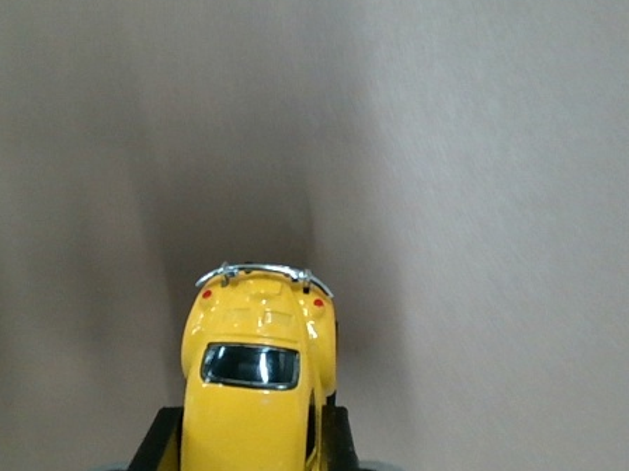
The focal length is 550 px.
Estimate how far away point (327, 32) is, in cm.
18.0
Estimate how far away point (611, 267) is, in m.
0.185
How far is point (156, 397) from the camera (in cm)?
20.5
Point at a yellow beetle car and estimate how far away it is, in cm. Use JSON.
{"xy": [260, 331], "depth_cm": 14.6}
